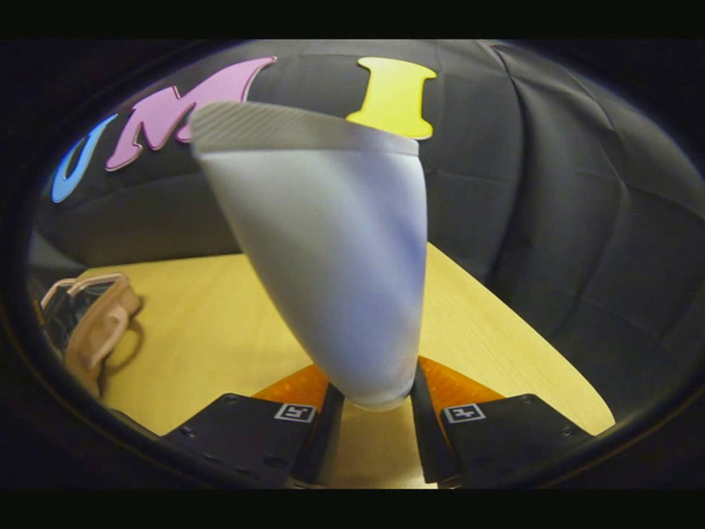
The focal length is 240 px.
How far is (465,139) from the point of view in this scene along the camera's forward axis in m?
0.380

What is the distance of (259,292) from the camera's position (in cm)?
31.3

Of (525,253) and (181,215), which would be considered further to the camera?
(525,253)

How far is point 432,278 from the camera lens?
327 millimetres

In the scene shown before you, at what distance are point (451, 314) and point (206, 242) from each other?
467 millimetres

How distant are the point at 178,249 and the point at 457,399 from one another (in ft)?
1.807

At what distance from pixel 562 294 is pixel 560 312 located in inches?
2.17

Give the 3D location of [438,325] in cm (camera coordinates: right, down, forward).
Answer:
(9.2, 7.6, 23.2)

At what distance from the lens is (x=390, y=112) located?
1.089 ft

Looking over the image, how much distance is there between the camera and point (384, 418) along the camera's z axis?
5.30 inches

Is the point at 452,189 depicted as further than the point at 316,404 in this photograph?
Yes

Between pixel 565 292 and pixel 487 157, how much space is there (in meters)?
0.423

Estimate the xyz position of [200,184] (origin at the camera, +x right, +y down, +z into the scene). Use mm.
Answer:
(-283, -166, 338)

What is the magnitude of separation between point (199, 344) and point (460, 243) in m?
0.564

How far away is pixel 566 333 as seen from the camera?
0.385 m

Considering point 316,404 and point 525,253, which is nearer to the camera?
point 316,404

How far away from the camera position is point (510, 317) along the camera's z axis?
0.232 meters

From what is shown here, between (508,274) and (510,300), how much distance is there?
8.5cm

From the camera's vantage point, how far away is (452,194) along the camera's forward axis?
0.445 metres

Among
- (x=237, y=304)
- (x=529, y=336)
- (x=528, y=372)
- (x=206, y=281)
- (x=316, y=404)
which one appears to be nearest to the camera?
(x=316, y=404)

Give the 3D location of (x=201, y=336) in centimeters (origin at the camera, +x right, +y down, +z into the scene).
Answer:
(-18.2, 9.3, 22.1)

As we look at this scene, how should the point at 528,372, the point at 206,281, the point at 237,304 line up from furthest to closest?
the point at 206,281
the point at 237,304
the point at 528,372

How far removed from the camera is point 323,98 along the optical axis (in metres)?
0.299
